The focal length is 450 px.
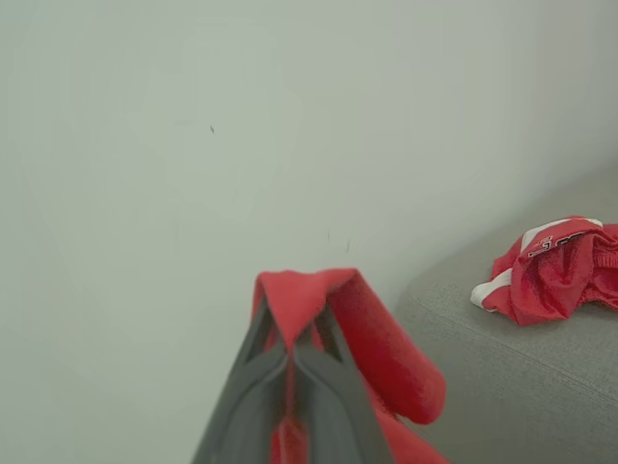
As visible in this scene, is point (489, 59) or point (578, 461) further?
point (489, 59)

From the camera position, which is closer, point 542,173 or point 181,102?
point 181,102

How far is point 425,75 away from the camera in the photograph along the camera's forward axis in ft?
2.554

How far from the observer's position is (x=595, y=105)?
3.716ft

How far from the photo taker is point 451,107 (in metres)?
0.834

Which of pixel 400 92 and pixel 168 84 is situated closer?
pixel 168 84

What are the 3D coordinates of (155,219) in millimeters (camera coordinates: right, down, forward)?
(-196, -16, 565)

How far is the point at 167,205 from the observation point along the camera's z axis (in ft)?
1.877

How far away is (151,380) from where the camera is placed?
0.608 m

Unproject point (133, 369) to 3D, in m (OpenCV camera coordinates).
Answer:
(-0.243, 0.191, 0.590)

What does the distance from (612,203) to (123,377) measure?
867 mm

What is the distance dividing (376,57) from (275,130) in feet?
0.682

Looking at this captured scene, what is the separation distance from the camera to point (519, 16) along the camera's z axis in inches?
34.51

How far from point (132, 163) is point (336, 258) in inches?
13.93

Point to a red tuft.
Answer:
(305, 298)

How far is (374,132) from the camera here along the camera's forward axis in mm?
745

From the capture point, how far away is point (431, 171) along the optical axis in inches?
33.31

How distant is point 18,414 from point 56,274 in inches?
7.44
